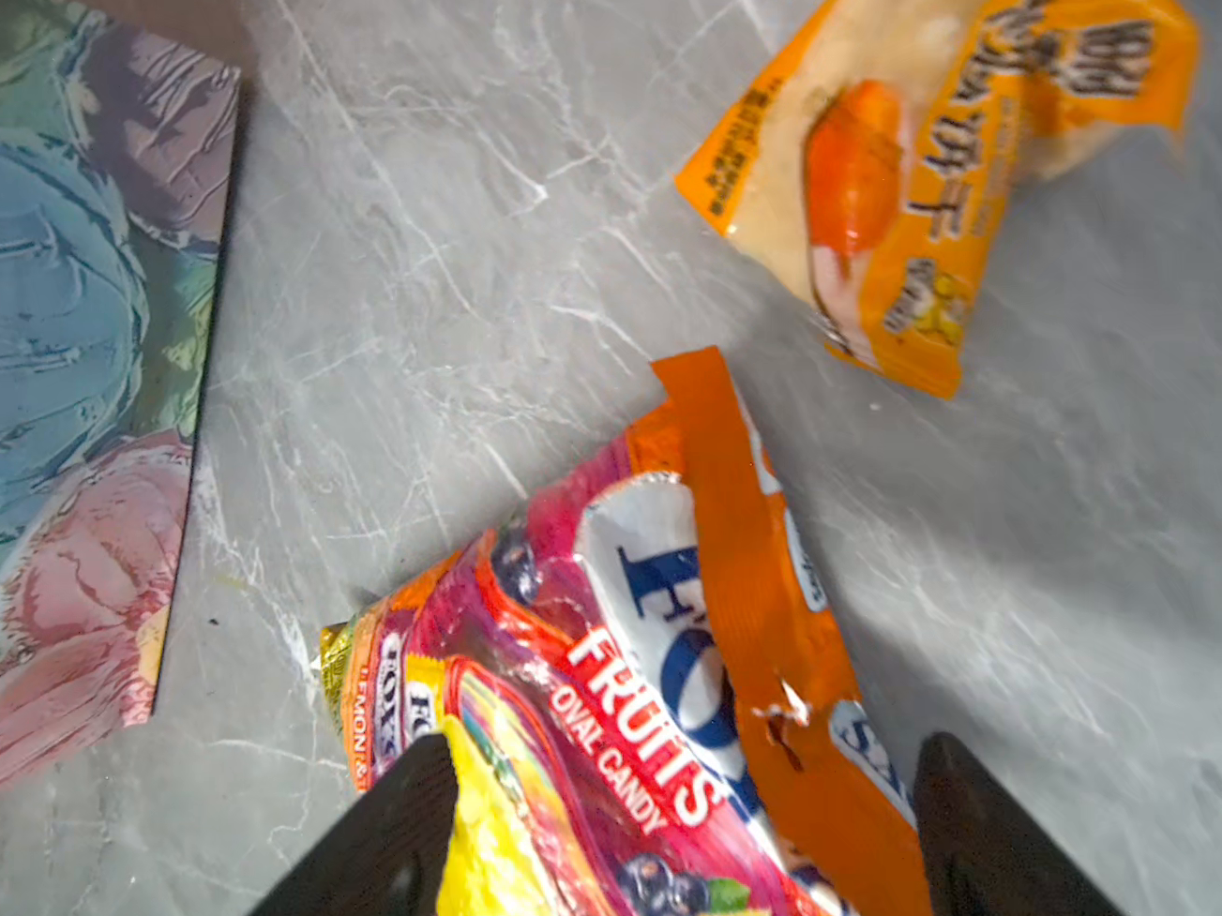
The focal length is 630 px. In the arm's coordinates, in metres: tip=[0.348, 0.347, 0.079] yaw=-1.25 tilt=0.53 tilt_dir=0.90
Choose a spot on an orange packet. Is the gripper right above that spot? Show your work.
Orange packet: at (1001, 42)
Spot straight below the gripper: (731, 692)
Offset right in the image ≈ 0.045 m
Offset up in the image ≈ 0.109 m
Image right, in the arm's axes = (cos(yaw), sin(yaw)) = (cos(-1.25), sin(-1.25)) = (0.315, -0.949)
Image up, in the arm's axes = (-sin(yaw), cos(yaw)) = (0.949, 0.315)
Move = offset right × image right + offset up × image up = 0.045 × (0.315, -0.949) + 0.109 × (0.949, 0.315) = (0.118, -0.008) m
Goal = tip + move = (0.348, 0.347) + (0.118, -0.008) = (0.466, 0.339) m
Distance to move = √(0.118² + (-0.008)²) = 0.118 m
Lined up (within 0.02 m)? 0.118 ≥ 0.02, so no
